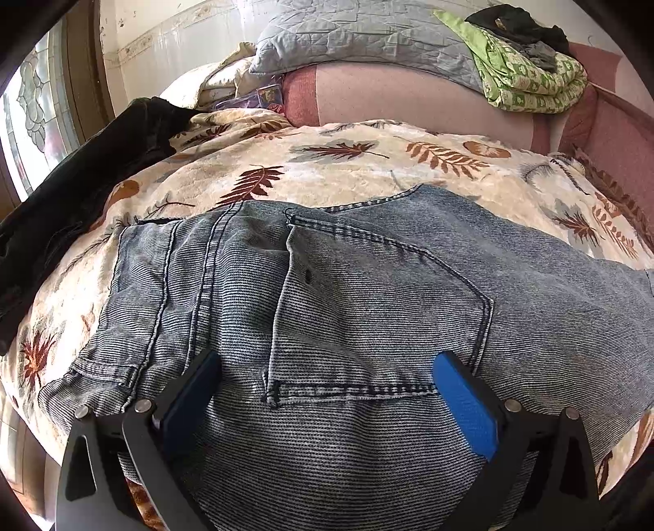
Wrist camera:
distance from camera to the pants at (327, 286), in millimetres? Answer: Measured from the camera, the pants at (327, 286) is 122 mm away.
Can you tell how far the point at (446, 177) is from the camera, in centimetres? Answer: The point at (446, 177) sits 28.4 cm from the camera.
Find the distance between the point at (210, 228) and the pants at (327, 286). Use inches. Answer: A straight line from the point at (210, 228) to the pants at (327, 286) would be 3.3 in long.
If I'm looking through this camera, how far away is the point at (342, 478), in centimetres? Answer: The depth of the point at (342, 478) is 6.7 cm.
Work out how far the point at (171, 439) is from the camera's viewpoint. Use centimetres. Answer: The point at (171, 439) has a depth from the camera of 5.5 cm.
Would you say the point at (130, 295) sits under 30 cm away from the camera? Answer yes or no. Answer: yes
